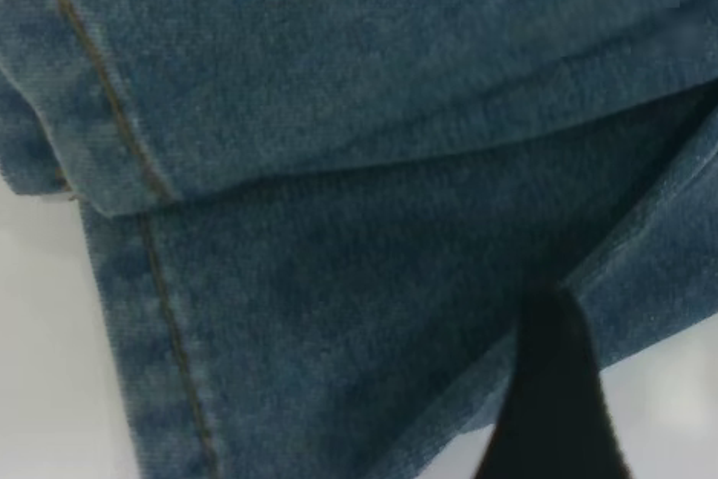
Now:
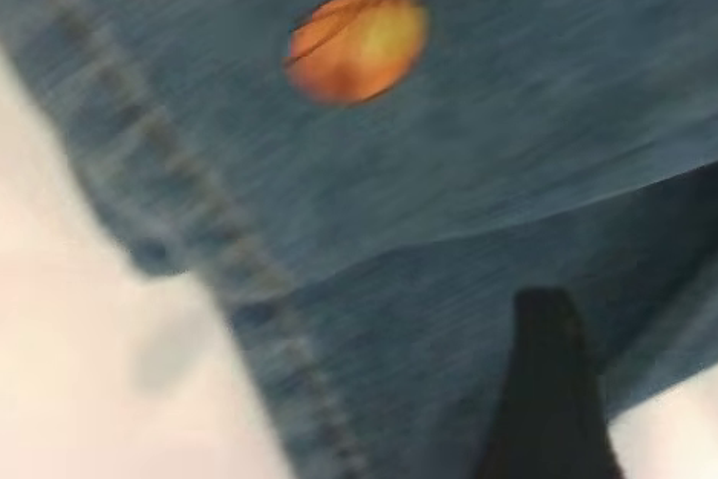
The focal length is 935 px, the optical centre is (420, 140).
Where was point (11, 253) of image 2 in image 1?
out of view
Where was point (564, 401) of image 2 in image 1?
on the gripper
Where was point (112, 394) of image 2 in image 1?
out of view
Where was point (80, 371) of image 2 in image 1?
out of view
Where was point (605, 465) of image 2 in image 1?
on the gripper
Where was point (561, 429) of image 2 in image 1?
on the gripper
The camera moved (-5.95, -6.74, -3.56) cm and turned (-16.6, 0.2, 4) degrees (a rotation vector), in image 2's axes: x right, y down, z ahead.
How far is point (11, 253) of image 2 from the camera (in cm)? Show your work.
Match in image 1: out of view, so can't triangulate
Estimated depth ≈ 28.8 cm
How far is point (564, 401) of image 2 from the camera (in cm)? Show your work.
Match in image 1: it moves with the camera, so can't triangulate
Estimated depth ≈ 9.6 cm
